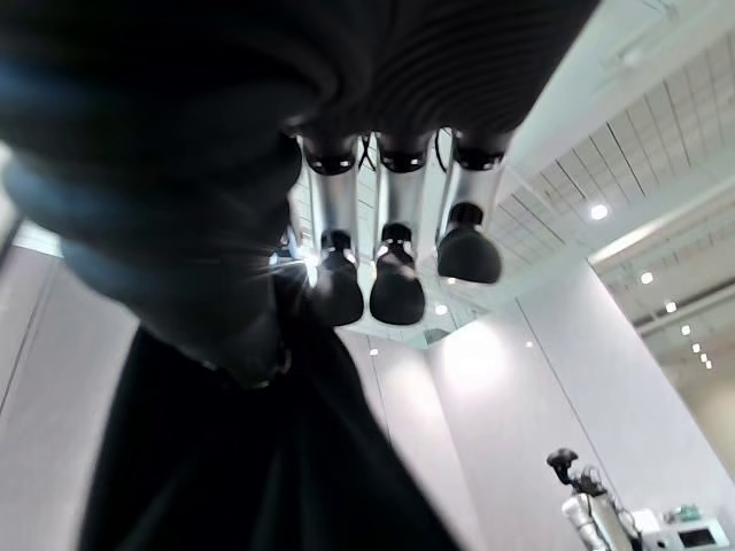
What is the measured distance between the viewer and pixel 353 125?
7.4 cm

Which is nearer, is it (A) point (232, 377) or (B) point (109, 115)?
(B) point (109, 115)

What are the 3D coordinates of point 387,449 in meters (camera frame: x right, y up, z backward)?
(0.010, -0.042, -0.098)

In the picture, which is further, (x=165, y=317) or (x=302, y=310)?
(x=302, y=310)

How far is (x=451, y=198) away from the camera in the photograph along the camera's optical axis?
5.00 inches

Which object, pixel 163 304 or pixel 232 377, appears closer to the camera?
pixel 163 304

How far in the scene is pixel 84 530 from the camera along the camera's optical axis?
3.24 inches

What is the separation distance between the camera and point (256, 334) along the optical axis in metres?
0.09

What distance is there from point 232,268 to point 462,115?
0.06m

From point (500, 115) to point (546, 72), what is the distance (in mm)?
10

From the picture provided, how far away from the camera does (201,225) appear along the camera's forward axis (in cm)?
6.5

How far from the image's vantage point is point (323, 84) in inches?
2.28

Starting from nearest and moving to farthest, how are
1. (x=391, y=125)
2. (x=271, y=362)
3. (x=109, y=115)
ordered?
(x=109, y=115), (x=391, y=125), (x=271, y=362)

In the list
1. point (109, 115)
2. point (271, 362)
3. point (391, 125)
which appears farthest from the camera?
point (271, 362)

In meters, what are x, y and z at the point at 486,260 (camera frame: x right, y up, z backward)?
(0.048, 0.012, -0.128)

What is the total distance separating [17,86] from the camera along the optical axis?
1.89 inches

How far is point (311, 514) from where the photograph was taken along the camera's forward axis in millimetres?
84

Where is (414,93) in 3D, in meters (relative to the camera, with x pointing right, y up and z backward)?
(0.012, 0.036, -0.066)

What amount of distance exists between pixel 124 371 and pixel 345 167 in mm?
92

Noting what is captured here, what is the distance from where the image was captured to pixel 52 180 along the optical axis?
5.8cm

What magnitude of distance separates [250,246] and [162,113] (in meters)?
0.03

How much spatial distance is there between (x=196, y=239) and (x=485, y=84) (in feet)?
0.20

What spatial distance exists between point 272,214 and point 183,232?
17mm
